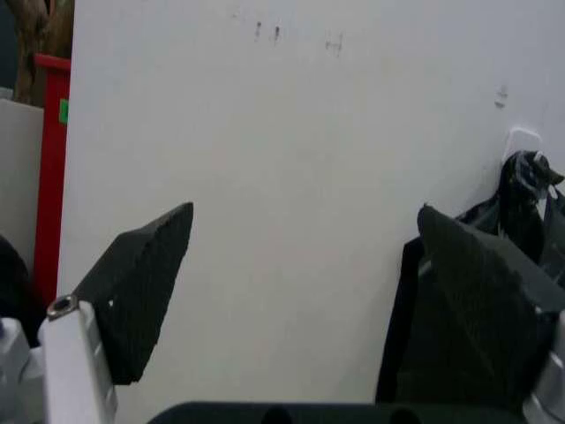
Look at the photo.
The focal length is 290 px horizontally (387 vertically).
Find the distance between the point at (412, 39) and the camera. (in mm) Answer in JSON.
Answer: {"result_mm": 461}
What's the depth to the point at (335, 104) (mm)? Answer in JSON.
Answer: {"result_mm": 475}
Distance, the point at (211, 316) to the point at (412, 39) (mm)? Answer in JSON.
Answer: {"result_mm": 494}
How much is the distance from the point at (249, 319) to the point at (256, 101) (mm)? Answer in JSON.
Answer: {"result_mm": 289}
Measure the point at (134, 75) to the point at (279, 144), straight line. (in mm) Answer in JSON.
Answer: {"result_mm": 258}
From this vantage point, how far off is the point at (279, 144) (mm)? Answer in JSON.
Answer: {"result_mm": 485}
